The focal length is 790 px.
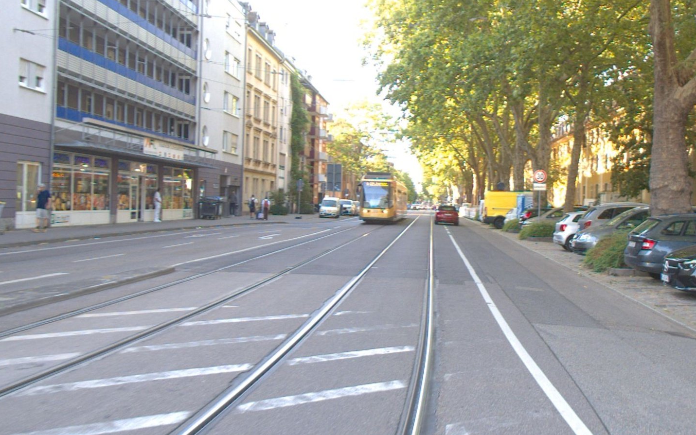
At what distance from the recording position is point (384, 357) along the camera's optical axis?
310 inches

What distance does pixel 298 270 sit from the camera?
17.5 metres

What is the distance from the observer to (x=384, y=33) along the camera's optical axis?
182 feet

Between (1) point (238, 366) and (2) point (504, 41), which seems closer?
(1) point (238, 366)

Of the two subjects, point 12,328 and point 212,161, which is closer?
point 12,328

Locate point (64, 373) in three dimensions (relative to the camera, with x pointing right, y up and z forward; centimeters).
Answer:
(-248, -130, 704)

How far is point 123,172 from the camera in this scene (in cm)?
3909

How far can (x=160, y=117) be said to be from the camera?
49.1 metres

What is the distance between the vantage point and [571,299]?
14059 millimetres

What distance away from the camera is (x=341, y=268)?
59.8 feet

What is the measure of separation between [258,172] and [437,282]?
53.4 meters

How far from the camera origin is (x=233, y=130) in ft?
195

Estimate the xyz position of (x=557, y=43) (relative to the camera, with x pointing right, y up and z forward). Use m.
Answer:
(8.05, 6.37, 29.74)

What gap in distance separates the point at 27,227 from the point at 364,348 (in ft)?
81.7

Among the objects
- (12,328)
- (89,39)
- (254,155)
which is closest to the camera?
(12,328)

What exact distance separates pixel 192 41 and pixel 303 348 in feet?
147

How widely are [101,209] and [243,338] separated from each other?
29640 mm

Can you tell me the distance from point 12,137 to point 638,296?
22.7m

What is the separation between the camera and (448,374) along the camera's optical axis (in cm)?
713

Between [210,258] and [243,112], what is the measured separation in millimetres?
43215

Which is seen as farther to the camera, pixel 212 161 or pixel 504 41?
pixel 212 161

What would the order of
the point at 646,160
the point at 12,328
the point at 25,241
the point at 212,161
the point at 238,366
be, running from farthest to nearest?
1. the point at 212,161
2. the point at 25,241
3. the point at 646,160
4. the point at 12,328
5. the point at 238,366

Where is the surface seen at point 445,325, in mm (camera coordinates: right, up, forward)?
(1249, -1320, 10061)
